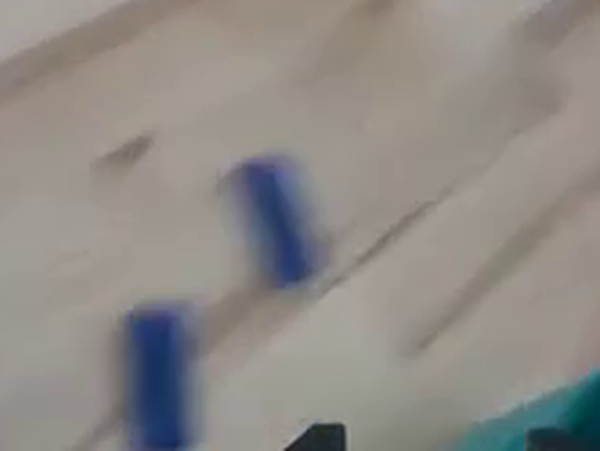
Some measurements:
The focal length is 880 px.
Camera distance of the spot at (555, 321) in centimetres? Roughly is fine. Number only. 39
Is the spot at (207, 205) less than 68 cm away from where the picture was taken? Yes
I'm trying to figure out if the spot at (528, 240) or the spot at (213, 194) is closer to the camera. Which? spot at (213, 194)
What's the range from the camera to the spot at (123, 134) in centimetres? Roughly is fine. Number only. 32
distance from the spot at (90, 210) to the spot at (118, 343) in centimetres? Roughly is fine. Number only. 5
